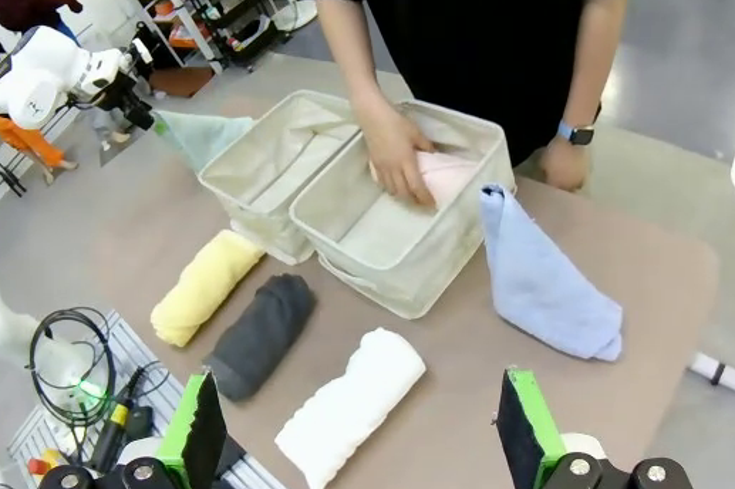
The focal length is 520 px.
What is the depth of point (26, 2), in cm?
251.4
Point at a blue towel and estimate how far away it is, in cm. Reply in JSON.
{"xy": [540, 292], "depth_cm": 59.6}
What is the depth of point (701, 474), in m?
1.160
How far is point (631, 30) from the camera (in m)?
2.310
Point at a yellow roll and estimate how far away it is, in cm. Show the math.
Position in the image: (228, 256)
Endpoints: (159, 337), (244, 237)
Apparent span = √((244 − 159)² + (337 − 237)²) = 131 px
Physical span ≈ 22.2 cm
Distance from the camera = focal length × physical span ÷ apparent span = 520 × 22.2 ÷ 131 = 88.1 cm
